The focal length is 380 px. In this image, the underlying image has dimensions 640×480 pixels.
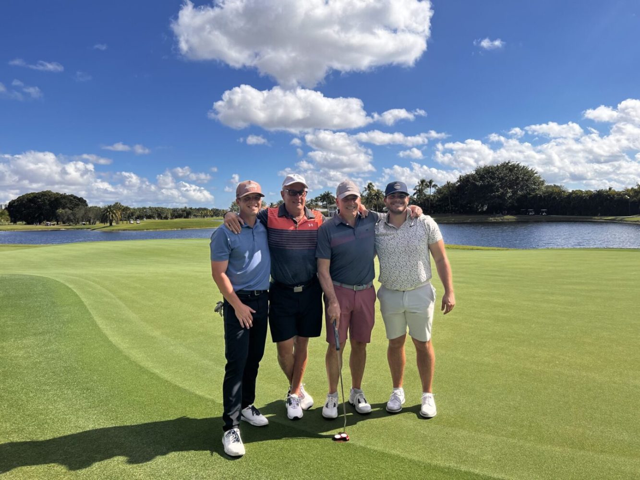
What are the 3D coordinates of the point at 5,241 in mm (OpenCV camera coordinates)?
(-48187, 257, 57906)

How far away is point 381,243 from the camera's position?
4.00 meters

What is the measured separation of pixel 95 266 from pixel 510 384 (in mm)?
15561

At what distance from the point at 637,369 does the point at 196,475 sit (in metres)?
4.86

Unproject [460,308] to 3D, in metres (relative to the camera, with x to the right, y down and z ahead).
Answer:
(2.69, 1.32, 7.21)

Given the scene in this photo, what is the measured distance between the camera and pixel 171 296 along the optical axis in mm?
8273

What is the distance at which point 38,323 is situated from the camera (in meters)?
5.79

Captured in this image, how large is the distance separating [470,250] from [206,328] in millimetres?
20755

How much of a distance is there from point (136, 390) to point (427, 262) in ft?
11.0

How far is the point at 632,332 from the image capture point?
5.59 m

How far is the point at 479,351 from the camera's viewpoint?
5000 mm

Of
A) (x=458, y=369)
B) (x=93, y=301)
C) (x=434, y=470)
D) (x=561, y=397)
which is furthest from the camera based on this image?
(x=93, y=301)

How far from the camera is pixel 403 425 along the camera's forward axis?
134 inches

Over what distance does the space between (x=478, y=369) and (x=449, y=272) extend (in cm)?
134

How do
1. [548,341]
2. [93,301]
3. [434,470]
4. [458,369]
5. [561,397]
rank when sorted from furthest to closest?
[93,301] → [548,341] → [458,369] → [561,397] → [434,470]

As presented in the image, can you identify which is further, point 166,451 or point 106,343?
point 106,343

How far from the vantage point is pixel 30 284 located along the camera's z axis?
7.93 m

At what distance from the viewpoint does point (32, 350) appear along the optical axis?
486 cm

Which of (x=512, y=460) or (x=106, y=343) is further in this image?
(x=106, y=343)

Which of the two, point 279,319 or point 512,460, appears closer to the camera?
point 512,460

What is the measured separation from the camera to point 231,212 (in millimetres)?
3475

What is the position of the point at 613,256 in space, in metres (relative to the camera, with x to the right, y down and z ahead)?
(12.88, 0.70, 16.56)

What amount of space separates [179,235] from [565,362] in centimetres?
6929
